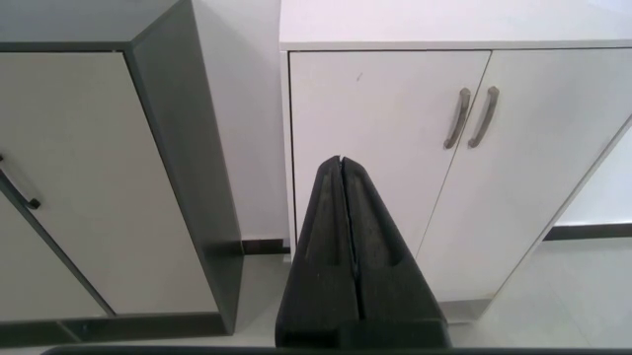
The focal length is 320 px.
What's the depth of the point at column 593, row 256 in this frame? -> About 105.7 cm.
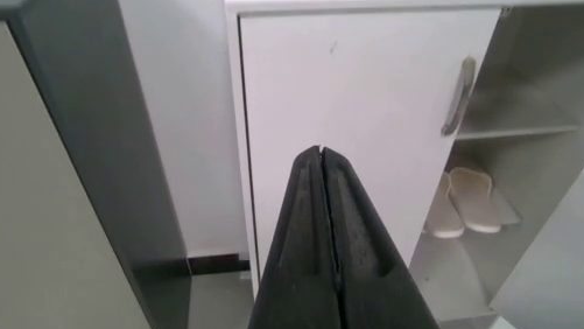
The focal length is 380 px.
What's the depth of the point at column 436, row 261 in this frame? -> About 86.5 cm.
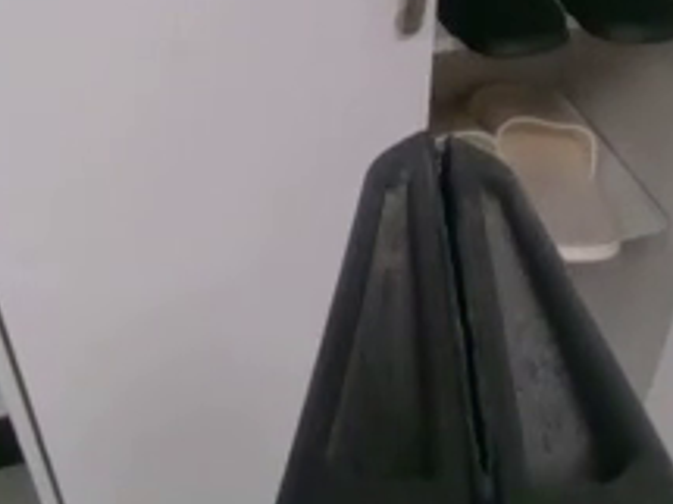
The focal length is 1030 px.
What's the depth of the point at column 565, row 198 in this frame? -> About 79.6 cm.
